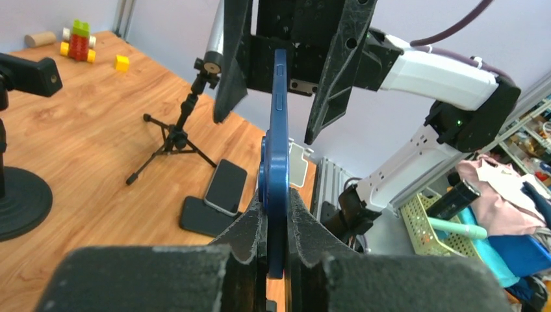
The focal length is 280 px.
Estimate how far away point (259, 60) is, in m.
0.25
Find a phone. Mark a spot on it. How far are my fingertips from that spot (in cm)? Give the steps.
Where the fingertips would meet: at (277, 191), depth ≈ 14.9 cm
Phone: at (224, 192), depth ≈ 57.9 cm
Ahead = object depth - fingertip depth = 57.9 - 14.9 = 43.0 cm
Right of the fingertips ≈ -11.4 cm
Down from the fingertips ≈ 5.1 cm
Distance = √(ahead² + right² + down²) = √(43.0² + (-11.4)² + 5.1²) = 44.8 cm
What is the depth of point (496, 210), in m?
0.92
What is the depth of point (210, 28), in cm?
78.3
